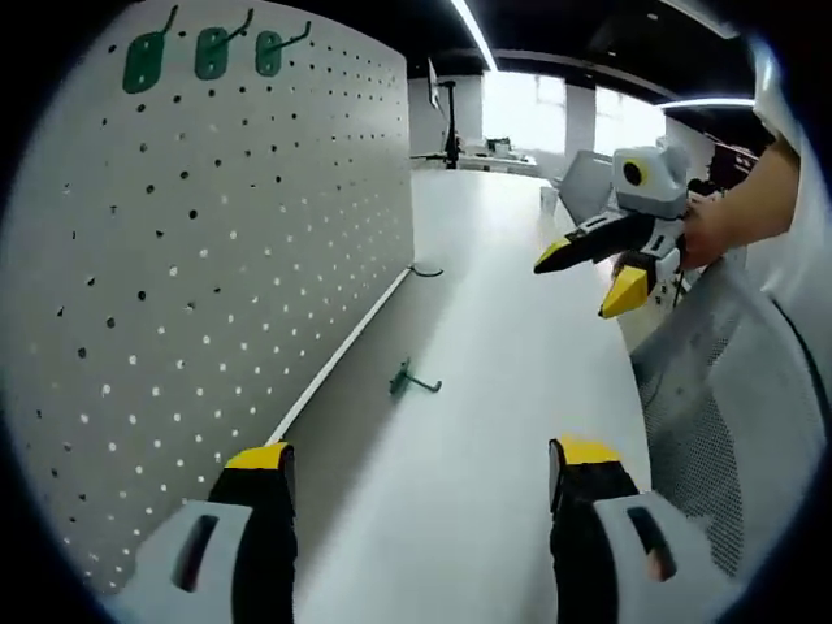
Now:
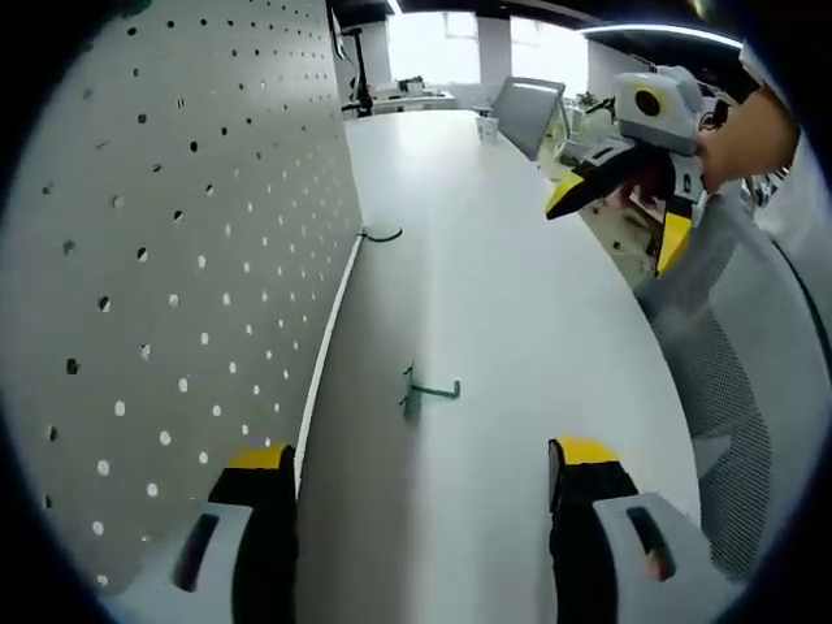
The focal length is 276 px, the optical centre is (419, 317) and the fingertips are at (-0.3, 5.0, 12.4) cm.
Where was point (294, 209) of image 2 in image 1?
[354, 231]
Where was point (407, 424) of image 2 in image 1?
[390, 399]
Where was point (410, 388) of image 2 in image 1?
[402, 375]
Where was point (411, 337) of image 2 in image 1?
[418, 344]
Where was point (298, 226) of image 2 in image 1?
[354, 245]
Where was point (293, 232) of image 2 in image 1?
[349, 247]
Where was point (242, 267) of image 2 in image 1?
[292, 265]
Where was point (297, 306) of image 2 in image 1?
[328, 309]
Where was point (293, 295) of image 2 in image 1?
[326, 300]
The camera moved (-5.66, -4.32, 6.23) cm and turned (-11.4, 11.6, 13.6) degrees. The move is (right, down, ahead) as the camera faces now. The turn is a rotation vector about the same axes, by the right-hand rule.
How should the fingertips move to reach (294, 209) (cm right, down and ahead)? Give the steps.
Match in image 1: (354, 231)
Lens distortion: too large to triangulate
Depth by eye ~ 18.6 cm
Right of the camera ~ -9.7 cm
Down from the camera ~ -8.3 cm
Offset = (right, down, depth) - fingertips = (-9.7, -8.3, 18.6) - (-0.3, 5.0, 12.4) = (-9.4, -13.3, 6.2) cm
Would closing now pinch that exact spot? no
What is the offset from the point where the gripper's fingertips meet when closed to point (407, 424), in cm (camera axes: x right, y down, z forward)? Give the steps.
Match in image 1: (390, 399)
Lens distortion: small
With the camera's turn undone = (390, 399) rotated by (11.4, -11.6, -13.6) degrees = (348, 355)
Disparity in y = 355 - 424 = -69 px
Pixels from centre = 355 - 317 = 38 px
Depth = (focal length * move down - pixels from centre * move ahead) / disparity = (276 * (-4.32) - 38 * 6.23) / (-69) = (-1192.32 - 236.74) / (-69) = -1429.06 / (-69) = 20.7 cm
Right of the camera ~ -0.9 cm
Down from the camera ~ 8.5 cm
Offset = (right, down, depth) - fingertips = (-0.9, 8.5, 20.7) - (-0.3, 5.0, 12.4) = (-0.6, 3.5, 8.3) cm
Would closing now pinch that exact spot? no
